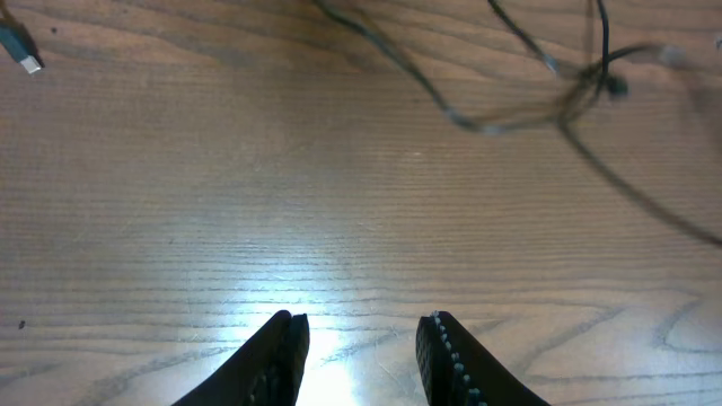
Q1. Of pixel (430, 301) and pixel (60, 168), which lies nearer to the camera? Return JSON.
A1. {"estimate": "pixel (60, 168)"}

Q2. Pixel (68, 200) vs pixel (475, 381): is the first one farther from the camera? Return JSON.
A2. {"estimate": true}

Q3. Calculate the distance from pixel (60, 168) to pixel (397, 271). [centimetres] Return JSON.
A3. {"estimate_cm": 21.7}

